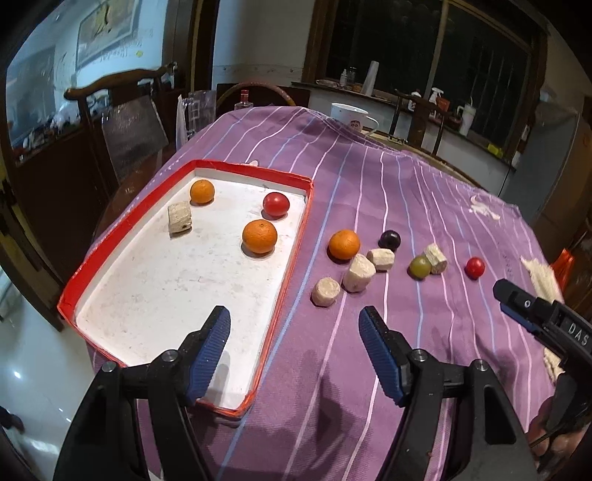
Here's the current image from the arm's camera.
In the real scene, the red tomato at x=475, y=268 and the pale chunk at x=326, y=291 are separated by two hundred thirty-seven millimetres, point to point.
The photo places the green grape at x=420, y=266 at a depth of two hundred thirty-nine millimetres.
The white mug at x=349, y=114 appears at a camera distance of five hundred six millimetres.
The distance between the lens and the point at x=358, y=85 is one thousand three hundred nineteen millimetres.
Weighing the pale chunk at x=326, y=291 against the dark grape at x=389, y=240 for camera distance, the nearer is the pale chunk.
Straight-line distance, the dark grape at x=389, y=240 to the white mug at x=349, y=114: four hundred thirteen millimetres.
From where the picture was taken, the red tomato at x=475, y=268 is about two hundred fifty-two millimetres away.
